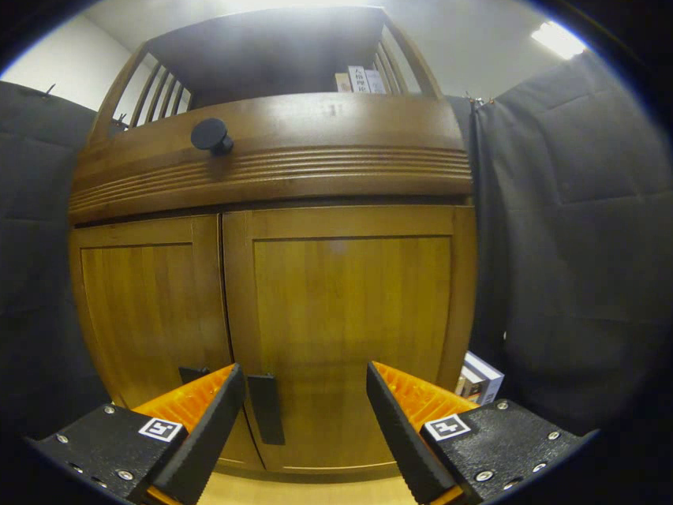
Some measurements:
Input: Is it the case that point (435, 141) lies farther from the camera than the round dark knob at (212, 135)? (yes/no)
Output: Yes
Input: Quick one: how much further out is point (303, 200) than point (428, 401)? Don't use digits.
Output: Fifteen centimetres
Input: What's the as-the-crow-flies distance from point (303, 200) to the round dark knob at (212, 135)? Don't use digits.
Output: Twelve centimetres
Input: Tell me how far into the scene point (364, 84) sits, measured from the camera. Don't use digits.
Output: Forty-eight centimetres
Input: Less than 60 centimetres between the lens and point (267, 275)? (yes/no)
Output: Yes
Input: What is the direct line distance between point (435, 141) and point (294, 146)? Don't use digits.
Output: Fifteen centimetres
